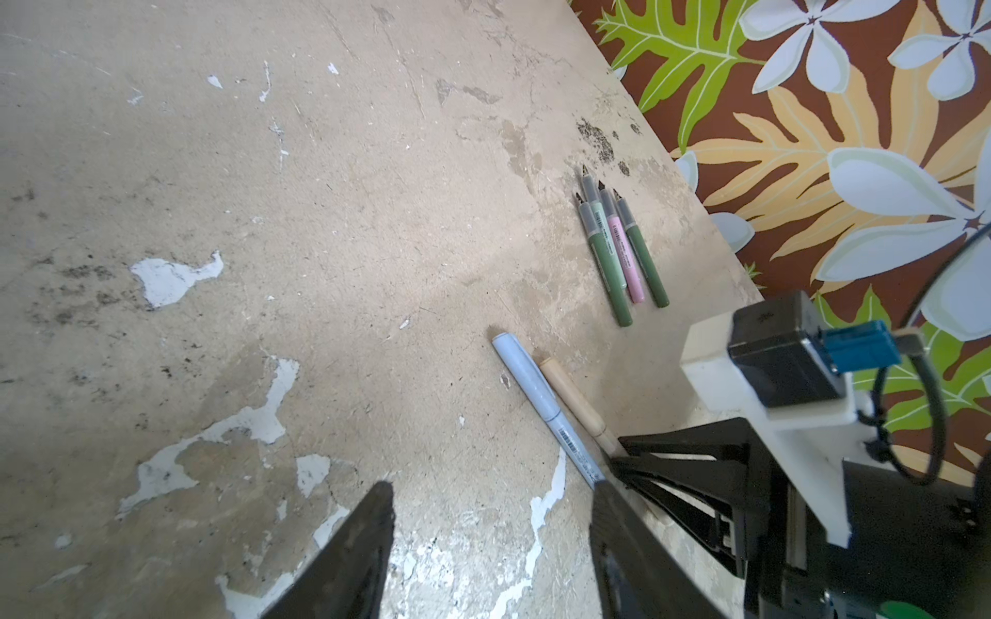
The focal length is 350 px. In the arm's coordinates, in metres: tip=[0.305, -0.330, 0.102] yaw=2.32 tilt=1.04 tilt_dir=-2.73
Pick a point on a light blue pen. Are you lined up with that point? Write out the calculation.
Light blue pen: at (514, 355)
Where the gripper would land if lowered vertically: (396, 506)
Gap right in the picture ≈ 0.062 m
Gap up in the picture ≈ 0.077 m
Picture right, in the arm's axes = (cos(yaw), sin(yaw)) = (cos(2.32), sin(2.32)) = (-0.681, 0.732)
Picture up, in the arm's axes = (-sin(yaw), cos(yaw)) = (-0.732, -0.681)
Move = gap right × picture right + gap up × picture up = 0.062 × (-0.681, 0.732) + 0.077 × (-0.732, -0.681) = (-0.099, -0.007) m
Target = tip + move = (0.305, -0.330) + (-0.099, -0.007) = (0.206, -0.337) m
Length of the move = √((-0.099)² + (-0.007)²) = 0.099 m
Lined up (within 0.02 m)? 0.099 ≥ 0.02, so no
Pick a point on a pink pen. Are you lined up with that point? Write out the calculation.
Pink pen: at (627, 261)
Where the gripper would land if lowered vertically: (396, 506)
Gap right in the picture ≈ 0.190 m
Gap up in the picture ≈ 0.184 m
Picture right, in the arm's axes = (cos(yaw), sin(yaw)) = (cos(2.32), sin(2.32)) = (-0.681, 0.732)
Picture up, in the arm's axes = (-sin(yaw), cos(yaw)) = (-0.732, -0.681)
Move = gap right × picture right + gap up × picture up = 0.190 × (-0.681, 0.732) + 0.184 × (-0.732, -0.681) = (-0.264, 0.014) m
Target = tip + move = (0.305, -0.330) + (-0.264, 0.014) = (0.041, -0.316) m
Length of the move = √((-0.264)² + 0.014²) = 0.264 m
Lined up (within 0.02 m)? 0.264 ≥ 0.02, so no
